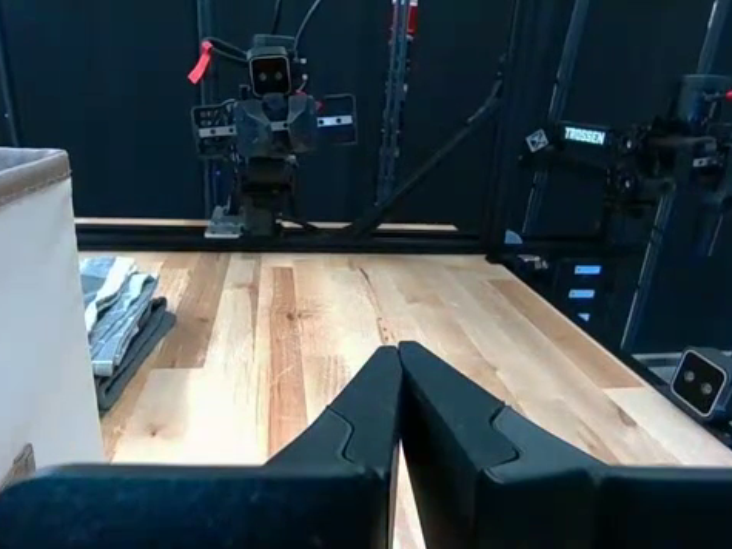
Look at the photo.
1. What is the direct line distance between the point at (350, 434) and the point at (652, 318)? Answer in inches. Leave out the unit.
88.2
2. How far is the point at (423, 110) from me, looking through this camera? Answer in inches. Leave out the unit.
43.2
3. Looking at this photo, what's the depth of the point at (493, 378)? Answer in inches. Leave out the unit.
17.7
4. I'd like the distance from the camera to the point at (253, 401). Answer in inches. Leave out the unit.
15.5
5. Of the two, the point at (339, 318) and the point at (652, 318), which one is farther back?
point at (652, 318)
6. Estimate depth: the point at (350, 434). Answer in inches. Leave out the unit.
2.6
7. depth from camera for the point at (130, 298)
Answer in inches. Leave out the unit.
17.5
